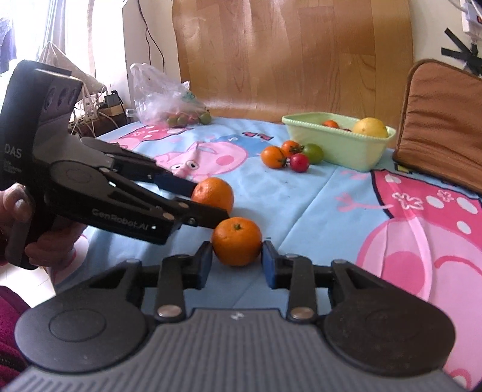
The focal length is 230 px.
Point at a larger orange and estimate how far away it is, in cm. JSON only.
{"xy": [236, 240], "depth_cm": 13.6}
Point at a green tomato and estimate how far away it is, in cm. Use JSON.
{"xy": [313, 151], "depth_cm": 29.2}
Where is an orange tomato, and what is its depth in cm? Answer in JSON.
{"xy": [273, 157], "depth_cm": 28.6}
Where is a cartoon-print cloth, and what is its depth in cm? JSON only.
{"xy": [412, 229], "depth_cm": 16.2}
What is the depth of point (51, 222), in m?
0.13
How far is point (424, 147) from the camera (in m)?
0.35
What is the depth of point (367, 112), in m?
0.43
